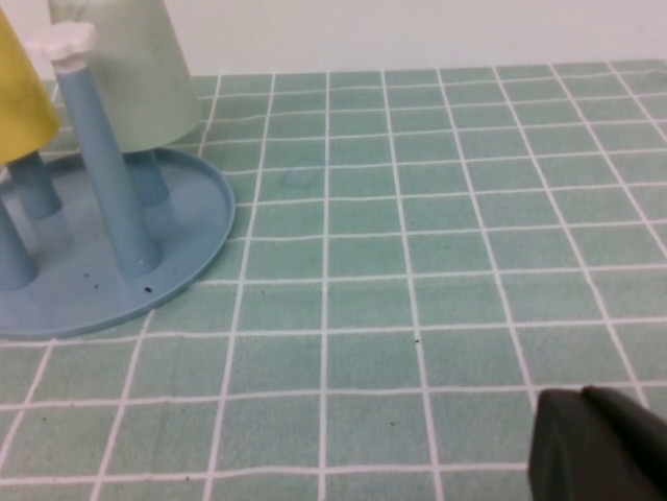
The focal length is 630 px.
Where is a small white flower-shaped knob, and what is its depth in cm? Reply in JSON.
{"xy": [64, 44], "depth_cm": 25.8}
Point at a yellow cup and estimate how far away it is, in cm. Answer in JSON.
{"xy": [28, 115], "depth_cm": 32.8}
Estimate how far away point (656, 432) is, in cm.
9.5
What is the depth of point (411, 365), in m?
0.29
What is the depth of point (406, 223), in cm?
36.4
